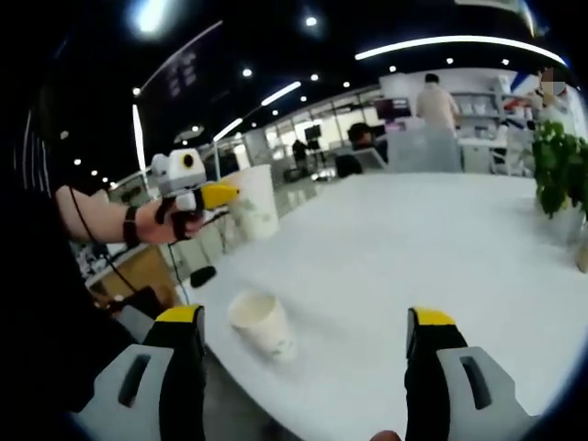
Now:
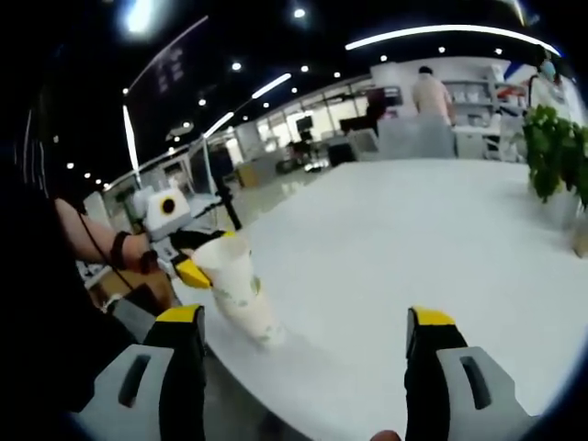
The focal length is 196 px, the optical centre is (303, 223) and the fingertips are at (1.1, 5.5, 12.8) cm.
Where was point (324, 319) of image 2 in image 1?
[330, 329]
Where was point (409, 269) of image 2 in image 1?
[415, 283]
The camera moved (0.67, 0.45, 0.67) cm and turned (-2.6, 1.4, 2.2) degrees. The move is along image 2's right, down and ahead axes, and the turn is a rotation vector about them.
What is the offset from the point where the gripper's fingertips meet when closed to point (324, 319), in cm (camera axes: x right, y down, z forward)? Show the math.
Match in image 1: (330, 329)
Lens distortion: too large to triangulate
Estimated depth ~ 28.6 cm
Right of the camera ~ 3.4 cm
Down from the camera ~ 15.4 cm
From the fingertips = (right, down, depth) - fingertips = (3.4, 15.4, 28.6) - (1.1, 5.5, 12.8) = (2.3, 9.9, 15.8) cm
Would the fingertips close on that exact spot? no
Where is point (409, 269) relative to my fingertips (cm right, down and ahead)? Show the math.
Match in image 1: (415, 283)
Lens distortion: too large to triangulate
Estimated depth ~ 31.6 cm
Right of the camera ~ 19.4 cm
Down from the camera ~ 8.5 cm
From the fingertips = (right, down, depth) - fingertips = (19.4, 8.5, 31.6) - (1.1, 5.5, 12.8) = (18.3, 3.0, 18.8) cm
Would the fingertips close on that exact spot? no
